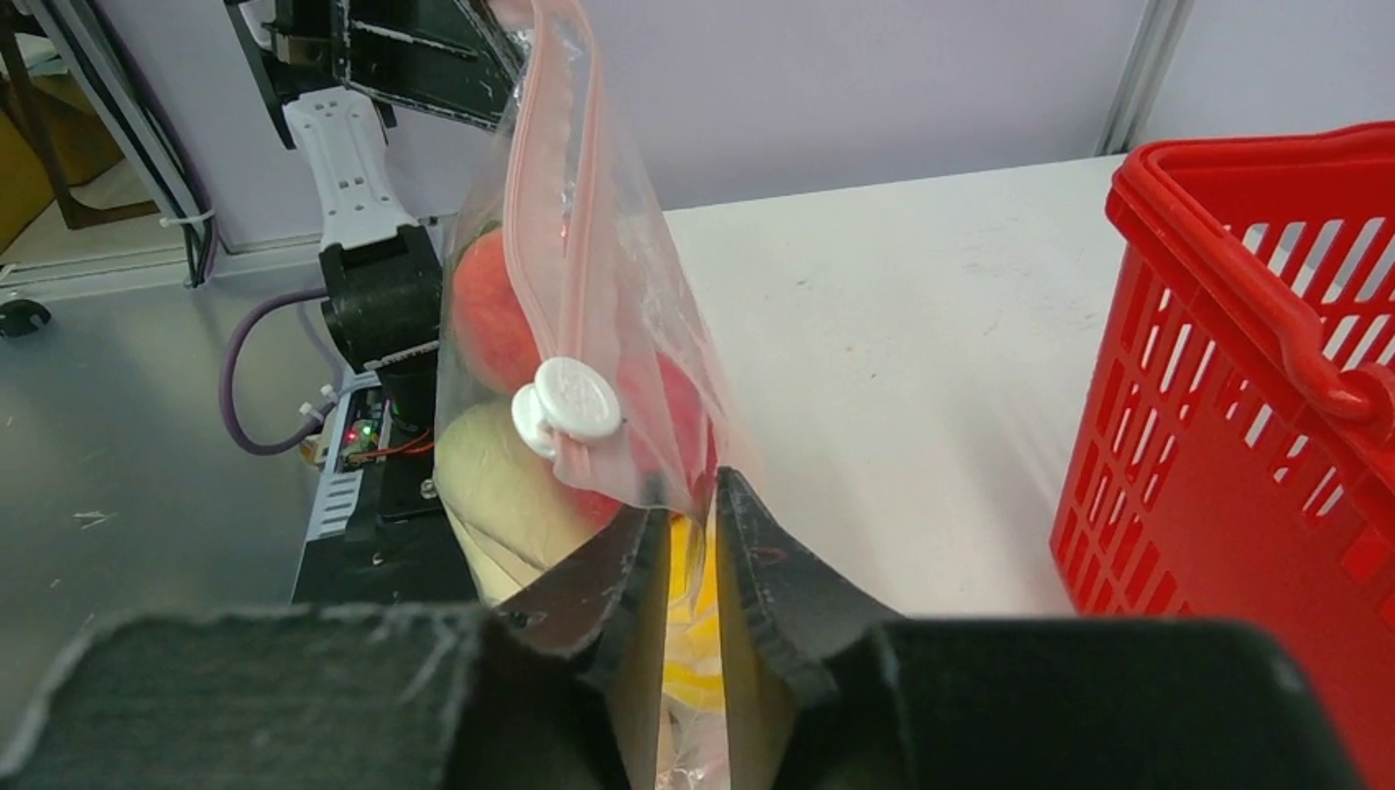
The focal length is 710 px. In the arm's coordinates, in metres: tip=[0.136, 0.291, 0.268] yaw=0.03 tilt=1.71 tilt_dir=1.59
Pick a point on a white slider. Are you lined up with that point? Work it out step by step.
White slider: pixel (566, 410)
Where the gripper would land, going straight down: below the image
Gap right in the image ≈ -0.022 m
Gap up in the image ≈ 0.001 m
Image right, in the arm's axes = (cos(yaw), sin(yaw)) = (cos(0.03), sin(0.03)) = (1.000, 0.030)
Image up, in the arm's axes = (-sin(yaw), cos(yaw)) = (-0.030, 1.000)
Move = gap right × image right + gap up × image up = -0.022 × (1.000, 0.030) + 0.001 × (-0.030, 1.000) = (-0.022, 0.000) m
Goal = tip + move = (0.136, 0.291) + (-0.022, 0.000) = (0.114, 0.291) m
Length of the move = √((-0.022)² + 0.000²) = 0.022 m
Lined up (within 0.02 m)? 0.022 ≥ 0.02, so no
